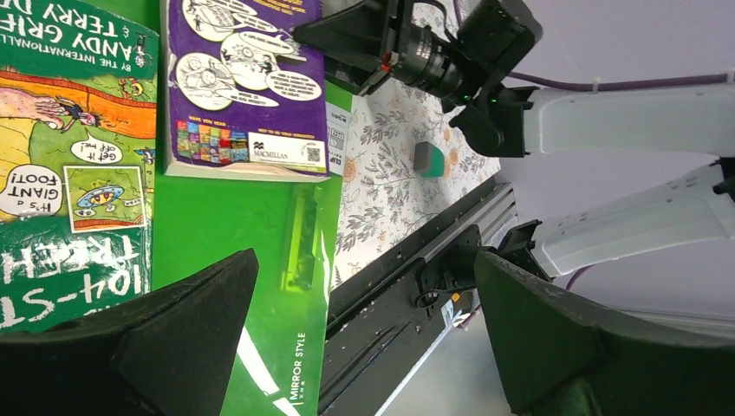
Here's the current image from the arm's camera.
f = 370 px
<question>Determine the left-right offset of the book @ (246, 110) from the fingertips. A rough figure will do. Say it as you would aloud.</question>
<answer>Left by ninety-four millimetres</answer>
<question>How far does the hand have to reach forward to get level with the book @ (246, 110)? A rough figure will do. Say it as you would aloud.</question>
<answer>One hundred sixty-five millimetres</answer>
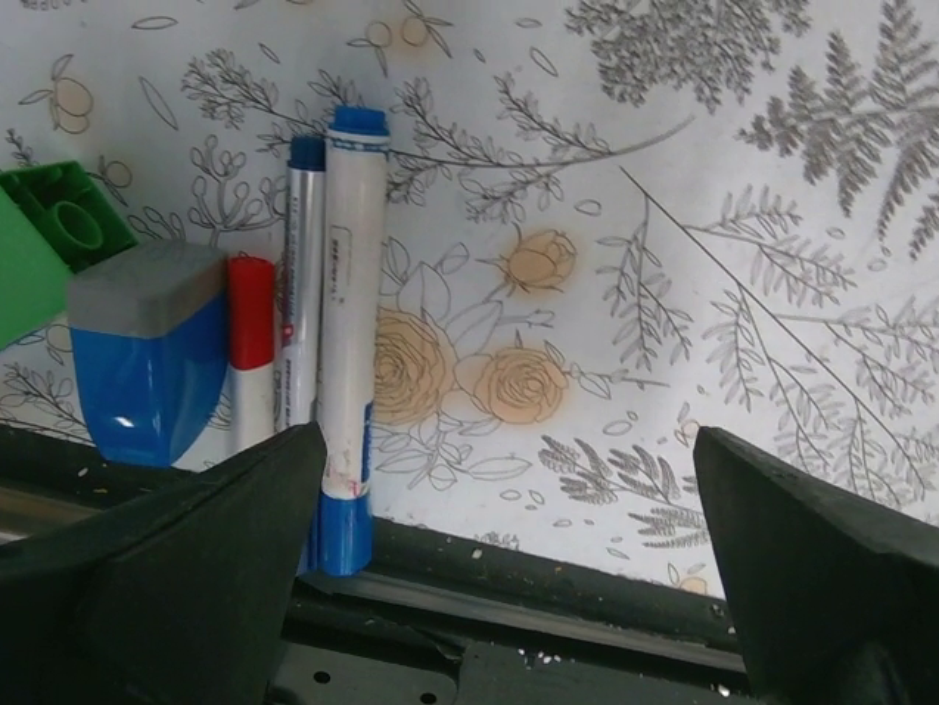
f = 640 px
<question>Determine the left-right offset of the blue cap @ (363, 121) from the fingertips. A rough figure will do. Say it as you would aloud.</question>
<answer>Left by thirty-five millimetres</answer>
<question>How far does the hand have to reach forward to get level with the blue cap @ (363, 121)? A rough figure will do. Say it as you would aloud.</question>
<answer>Sixty-two millimetres</answer>
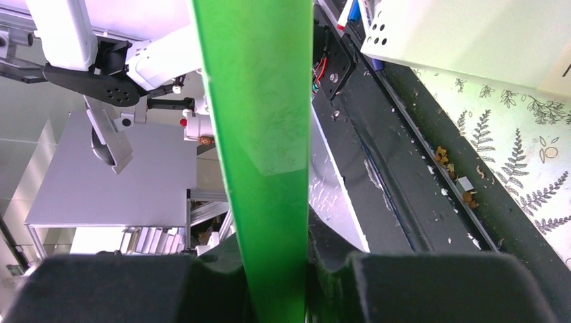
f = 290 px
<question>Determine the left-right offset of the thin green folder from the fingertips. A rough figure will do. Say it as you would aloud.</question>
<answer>Left by five millimetres</answer>
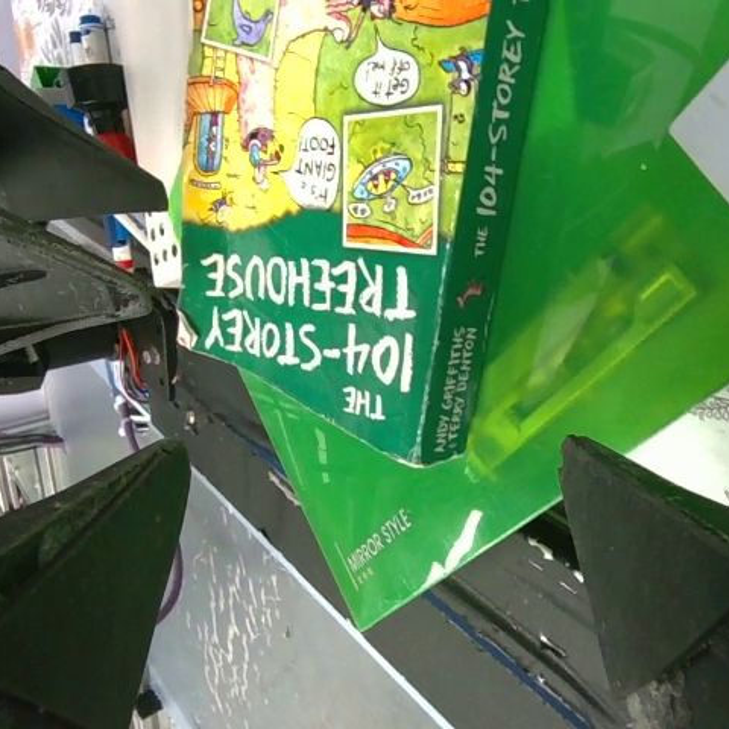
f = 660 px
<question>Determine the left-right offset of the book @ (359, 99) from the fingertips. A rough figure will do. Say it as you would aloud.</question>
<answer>Left by four millimetres</answer>
